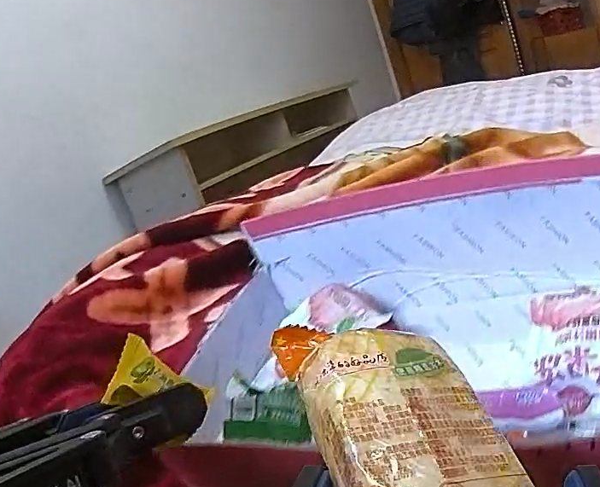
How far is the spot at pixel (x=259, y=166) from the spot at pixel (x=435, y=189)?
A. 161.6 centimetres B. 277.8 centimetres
A
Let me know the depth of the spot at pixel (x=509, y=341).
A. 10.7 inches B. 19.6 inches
A
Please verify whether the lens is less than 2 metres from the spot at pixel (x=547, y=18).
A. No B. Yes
A
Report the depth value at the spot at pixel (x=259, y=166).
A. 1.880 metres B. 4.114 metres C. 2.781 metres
A
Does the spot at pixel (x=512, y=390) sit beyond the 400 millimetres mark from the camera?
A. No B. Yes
A
